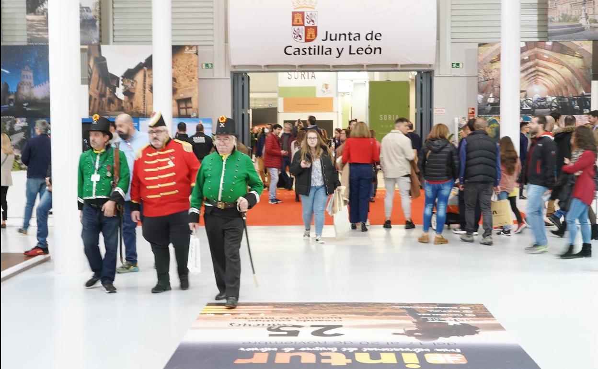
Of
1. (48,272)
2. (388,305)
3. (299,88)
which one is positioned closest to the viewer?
(388,305)

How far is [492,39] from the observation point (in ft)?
52.6

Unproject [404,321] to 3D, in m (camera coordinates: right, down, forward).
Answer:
(0.73, 0.95, 4.85)

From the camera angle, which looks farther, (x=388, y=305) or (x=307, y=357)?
(x=388, y=305)

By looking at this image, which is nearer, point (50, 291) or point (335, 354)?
point (335, 354)

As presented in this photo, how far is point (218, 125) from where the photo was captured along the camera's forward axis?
5367 millimetres

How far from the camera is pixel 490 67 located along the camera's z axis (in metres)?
15.4

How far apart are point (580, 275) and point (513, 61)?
492 cm

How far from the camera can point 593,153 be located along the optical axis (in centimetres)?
716

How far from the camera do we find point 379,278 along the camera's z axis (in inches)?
256

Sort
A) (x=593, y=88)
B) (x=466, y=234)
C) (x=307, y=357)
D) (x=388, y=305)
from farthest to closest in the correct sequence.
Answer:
(x=593, y=88) > (x=466, y=234) > (x=388, y=305) > (x=307, y=357)

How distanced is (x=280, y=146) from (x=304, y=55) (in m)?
2.25

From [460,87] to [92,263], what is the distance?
1161cm

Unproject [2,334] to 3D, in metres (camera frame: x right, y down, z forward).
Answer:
(-2.00, 1.01, 4.68)

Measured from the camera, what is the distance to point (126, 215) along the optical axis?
7.06 m

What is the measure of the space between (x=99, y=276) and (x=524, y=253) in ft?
15.3

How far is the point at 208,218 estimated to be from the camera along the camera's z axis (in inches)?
214

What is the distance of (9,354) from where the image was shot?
164 inches

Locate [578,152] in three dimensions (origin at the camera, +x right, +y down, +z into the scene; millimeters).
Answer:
(2896, -336, 7223)

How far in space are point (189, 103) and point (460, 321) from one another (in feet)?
38.8

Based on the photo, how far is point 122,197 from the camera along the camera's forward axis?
5.82m

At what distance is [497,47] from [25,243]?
35.7 ft

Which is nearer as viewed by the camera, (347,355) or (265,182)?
(347,355)
